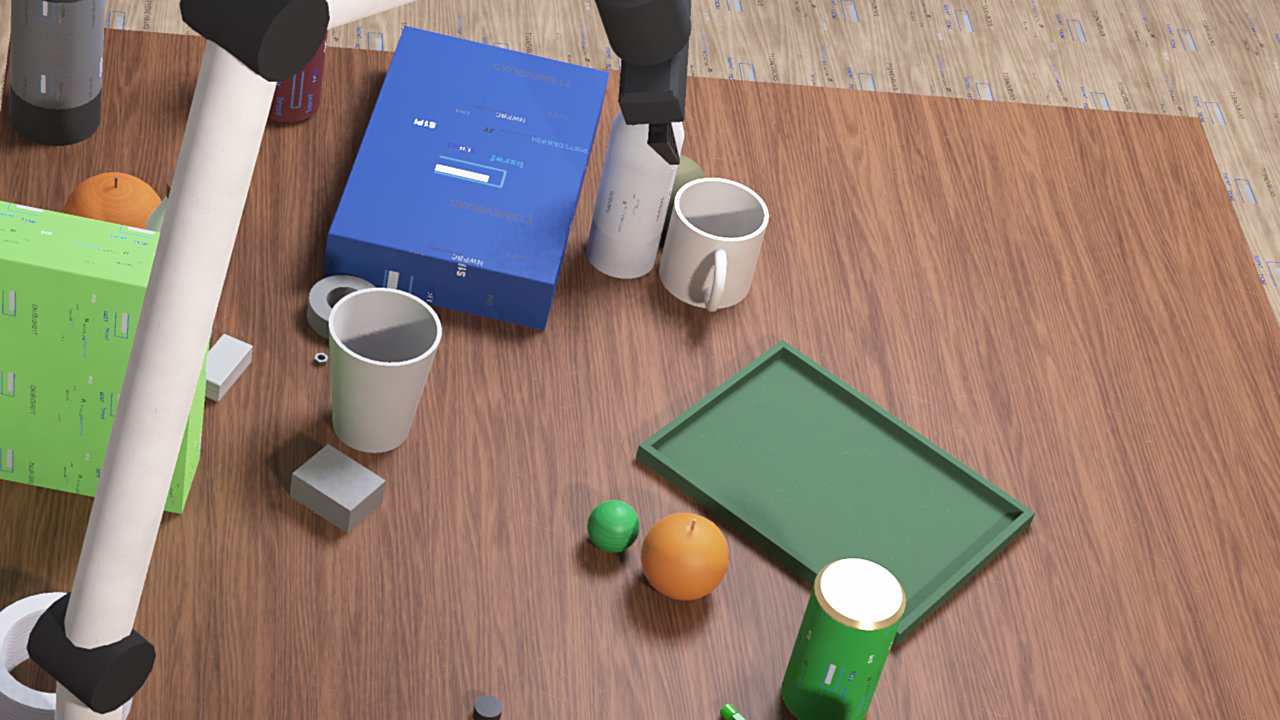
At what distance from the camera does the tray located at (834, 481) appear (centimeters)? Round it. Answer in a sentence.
Its depth is about 213 cm.

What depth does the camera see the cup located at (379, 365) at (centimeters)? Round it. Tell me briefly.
About 199 cm from the camera.

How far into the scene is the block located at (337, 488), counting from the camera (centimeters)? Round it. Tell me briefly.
Maybe 200 cm.

